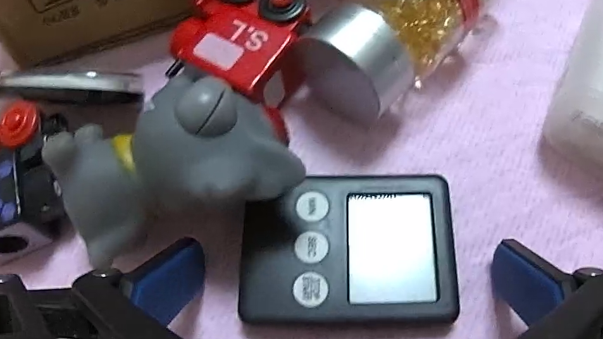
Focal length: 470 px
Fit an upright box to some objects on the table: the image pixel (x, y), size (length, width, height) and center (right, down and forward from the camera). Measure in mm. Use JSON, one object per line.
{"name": "gray plastic animal toy", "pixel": [198, 145], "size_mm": [70, 41, 49], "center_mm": [-38, 2, 145]}

